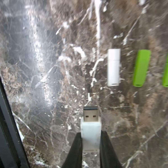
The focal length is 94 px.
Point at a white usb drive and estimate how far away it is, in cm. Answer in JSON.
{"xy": [90, 130], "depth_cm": 8.2}
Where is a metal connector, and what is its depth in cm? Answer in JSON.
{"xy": [90, 115], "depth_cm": 8.0}
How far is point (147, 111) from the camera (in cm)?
19.3
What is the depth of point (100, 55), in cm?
15.2
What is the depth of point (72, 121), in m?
0.175
